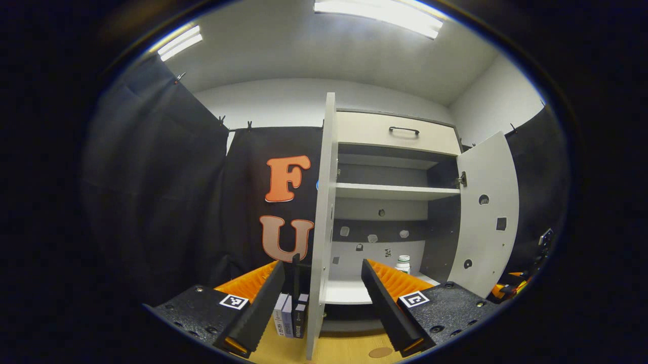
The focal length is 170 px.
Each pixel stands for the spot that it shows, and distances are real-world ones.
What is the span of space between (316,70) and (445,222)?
2379 mm

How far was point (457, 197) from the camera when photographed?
45.8 cm

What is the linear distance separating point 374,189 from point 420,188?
0.544 feet

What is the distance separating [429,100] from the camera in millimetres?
1783

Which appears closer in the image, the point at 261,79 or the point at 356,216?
the point at 356,216

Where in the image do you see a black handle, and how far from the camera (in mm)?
[404,130], 490 mm

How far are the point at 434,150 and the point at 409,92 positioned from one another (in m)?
2.187

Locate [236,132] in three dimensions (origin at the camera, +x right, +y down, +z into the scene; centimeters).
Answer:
(-63.7, -43.2, 100.9)

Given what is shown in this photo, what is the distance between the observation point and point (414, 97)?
1.779 meters

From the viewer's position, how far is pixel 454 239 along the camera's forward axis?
0.426 m

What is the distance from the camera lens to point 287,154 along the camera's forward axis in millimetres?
916

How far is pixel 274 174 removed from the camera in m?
0.881

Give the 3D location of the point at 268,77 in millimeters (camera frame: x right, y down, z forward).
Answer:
(-819, -1835, 1818)

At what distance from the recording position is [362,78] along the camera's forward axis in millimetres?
1769

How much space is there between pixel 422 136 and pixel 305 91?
185.2cm

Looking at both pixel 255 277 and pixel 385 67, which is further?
pixel 385 67

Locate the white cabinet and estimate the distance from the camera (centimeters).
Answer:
(390,192), 50.7 centimeters

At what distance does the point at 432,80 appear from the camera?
1.422 m

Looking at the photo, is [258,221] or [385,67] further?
[385,67]
